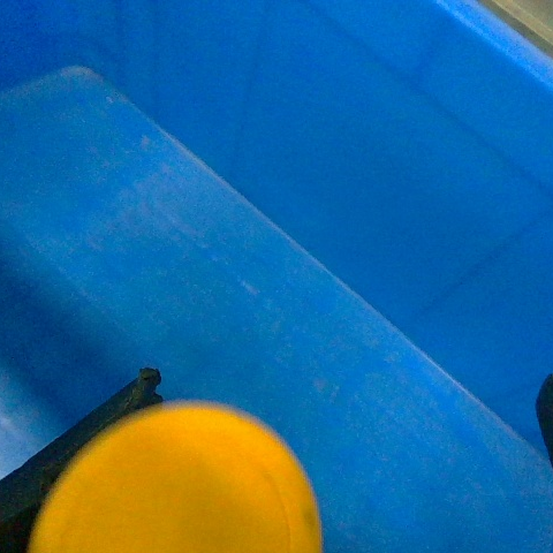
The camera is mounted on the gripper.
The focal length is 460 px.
[request] If the gripper were to line up with the yellow cap at pixel [186, 477], would it shift left or right?
[reply] Hmm, left.
[request] Depth estimate for the yellow cap at pixel [186, 477], please. Round it.
[reply] The yellow cap at pixel [186, 477] sits about 6 cm away.
